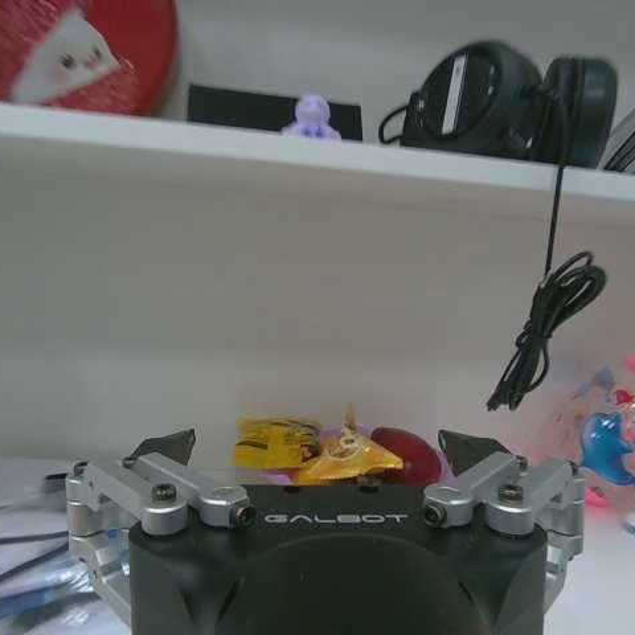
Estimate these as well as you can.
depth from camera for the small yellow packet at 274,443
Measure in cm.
Depth: 52.3 cm.

